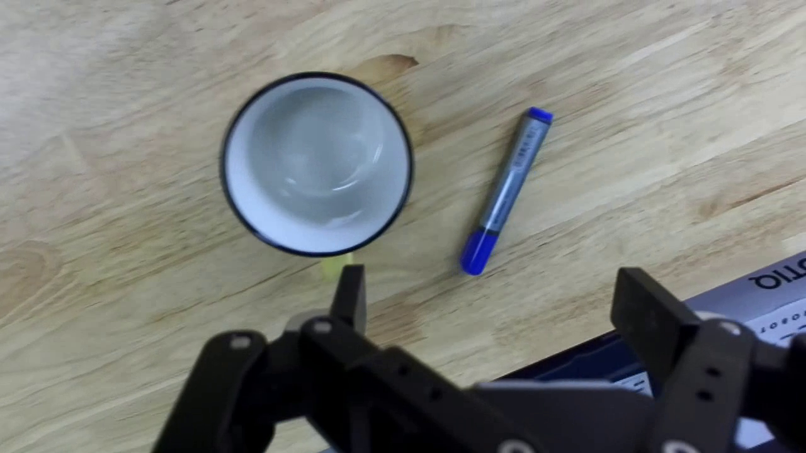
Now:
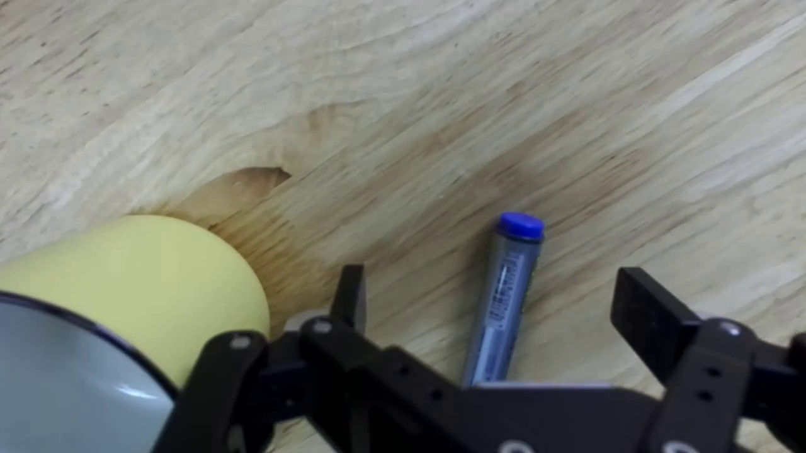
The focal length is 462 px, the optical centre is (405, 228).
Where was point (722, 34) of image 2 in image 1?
[663, 24]
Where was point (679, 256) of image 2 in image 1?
[618, 150]
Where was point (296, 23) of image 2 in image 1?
out of view
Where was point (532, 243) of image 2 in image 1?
[546, 124]
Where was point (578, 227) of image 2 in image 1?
[568, 123]
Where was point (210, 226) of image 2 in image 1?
[365, 87]
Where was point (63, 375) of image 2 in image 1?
[270, 161]
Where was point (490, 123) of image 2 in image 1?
[535, 52]
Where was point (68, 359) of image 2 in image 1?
[271, 153]
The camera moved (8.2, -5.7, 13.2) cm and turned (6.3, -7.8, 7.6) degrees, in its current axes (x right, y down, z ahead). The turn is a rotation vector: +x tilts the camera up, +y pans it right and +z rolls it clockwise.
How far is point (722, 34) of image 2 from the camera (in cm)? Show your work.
Same point in image 1: (663, 24)
Lens distortion: small
With the camera's turn undone = (663, 24) rotated by (-6.3, 7.8, -7.6) degrees = (709, 31)
Shift in x = 709 - 722 = -13 px
Pixels from centre = 709 - 405 = 304 px
Depth = (focal length * move right - pixels from centre * move ahead) / shift = (462 * 8.2 - 304 * 13.2) / (-13) = (3788.4 - 4012.8) / (-13) = -224.4 / (-13) = 17.3 cm
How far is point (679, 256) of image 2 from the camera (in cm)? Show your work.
Same point in image 1: (618, 150)
Lens distortion: small
With the camera's turn undone = (618, 150) rotated by (-6.3, 7.8, -7.6) degrees = (685, 164)
Shift in y = 164 - 256 = -92 px
Pixels from centre = 164 - 228 = -64 px
Depth = (focal length * move down - pixels from centre * move ahead) / shift = (462 * (-5.7) - (-64) * 13.2) / (-92) = (-2633.4 - (-844.8)) / (-92) = -1788.6 / (-92) = 19.4 cm
